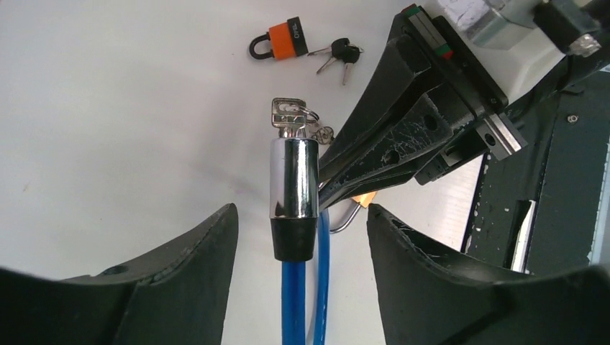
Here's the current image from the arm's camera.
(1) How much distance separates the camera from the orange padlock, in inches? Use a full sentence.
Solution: From the viewpoint of this photo, the orange padlock is 14.9 inches away.
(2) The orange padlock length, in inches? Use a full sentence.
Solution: In real life, the orange padlock is about 2.9 inches long.
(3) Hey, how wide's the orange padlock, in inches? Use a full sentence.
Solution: The true width of the orange padlock is 1.6 inches.
